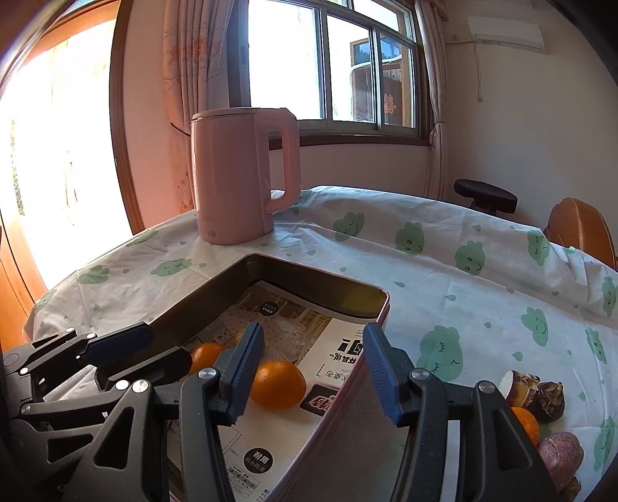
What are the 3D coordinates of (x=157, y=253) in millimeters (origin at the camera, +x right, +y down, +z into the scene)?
(-257, -21, 333)

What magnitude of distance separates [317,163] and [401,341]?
124.8 cm

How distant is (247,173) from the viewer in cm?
32.4

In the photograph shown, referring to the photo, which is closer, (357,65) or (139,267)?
(139,267)

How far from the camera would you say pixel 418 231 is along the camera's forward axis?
309 millimetres

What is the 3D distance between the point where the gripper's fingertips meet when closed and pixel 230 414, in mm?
72

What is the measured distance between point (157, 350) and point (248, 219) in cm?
24.8

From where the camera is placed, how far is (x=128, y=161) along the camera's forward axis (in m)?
0.683

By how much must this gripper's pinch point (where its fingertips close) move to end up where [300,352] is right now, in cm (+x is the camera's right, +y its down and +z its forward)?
(-1.0, 3.5, 5.7)

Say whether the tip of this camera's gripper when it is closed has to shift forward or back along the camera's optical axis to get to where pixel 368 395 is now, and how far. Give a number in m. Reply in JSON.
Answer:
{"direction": "forward", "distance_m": 0.021}

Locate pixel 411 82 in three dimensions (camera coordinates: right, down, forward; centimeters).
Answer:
(90.2, -165.0, 151.0)

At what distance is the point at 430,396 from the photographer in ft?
0.200

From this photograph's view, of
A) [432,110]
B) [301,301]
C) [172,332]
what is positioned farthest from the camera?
[432,110]

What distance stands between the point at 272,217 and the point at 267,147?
121 millimetres

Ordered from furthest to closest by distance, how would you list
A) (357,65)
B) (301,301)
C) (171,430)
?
(357,65) > (301,301) > (171,430)

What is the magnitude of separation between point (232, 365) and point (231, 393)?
1.4 cm

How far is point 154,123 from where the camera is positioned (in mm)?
664

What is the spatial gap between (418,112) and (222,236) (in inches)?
85.71

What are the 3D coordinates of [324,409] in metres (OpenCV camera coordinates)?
(0.009, 0.097, 0.139)

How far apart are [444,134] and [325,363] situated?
7.608 feet

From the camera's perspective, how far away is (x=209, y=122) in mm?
271

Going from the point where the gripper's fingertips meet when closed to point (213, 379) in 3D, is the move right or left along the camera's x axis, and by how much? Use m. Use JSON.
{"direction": "left", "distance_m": 0.036}

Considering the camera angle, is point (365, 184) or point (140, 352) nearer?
point (140, 352)

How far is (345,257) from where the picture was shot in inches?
12.02

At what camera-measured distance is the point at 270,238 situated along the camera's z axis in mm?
380

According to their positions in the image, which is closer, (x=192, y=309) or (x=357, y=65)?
(x=192, y=309)

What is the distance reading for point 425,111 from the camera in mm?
1648
